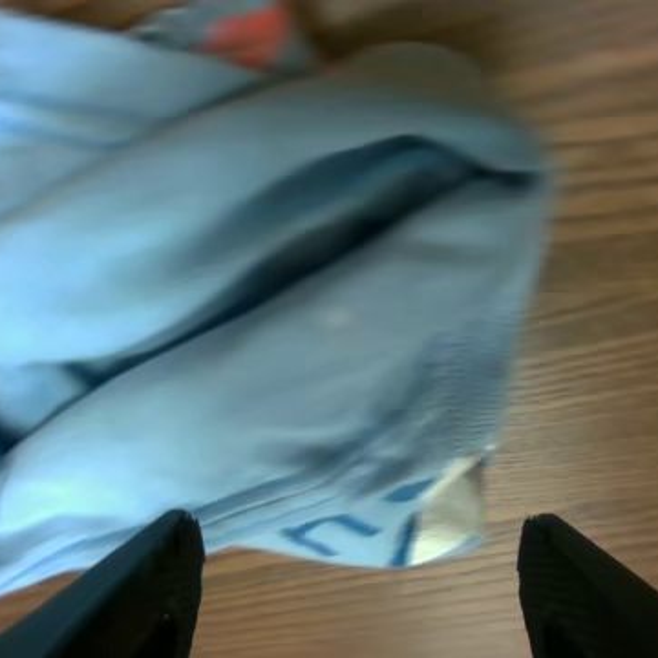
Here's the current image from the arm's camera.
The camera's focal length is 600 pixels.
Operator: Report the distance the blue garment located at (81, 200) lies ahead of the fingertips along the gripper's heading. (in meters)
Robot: 0.075
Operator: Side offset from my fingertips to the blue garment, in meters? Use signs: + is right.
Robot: -0.069
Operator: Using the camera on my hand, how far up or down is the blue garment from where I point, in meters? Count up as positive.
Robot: +0.039
